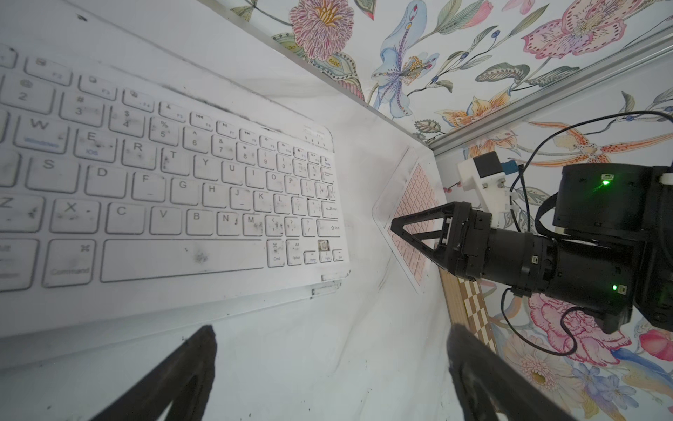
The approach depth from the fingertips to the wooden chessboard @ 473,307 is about 23.4 cm.
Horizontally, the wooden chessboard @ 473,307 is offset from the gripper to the right.
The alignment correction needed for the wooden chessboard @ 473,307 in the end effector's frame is 24.9 cm to the right and 25.1 cm down.
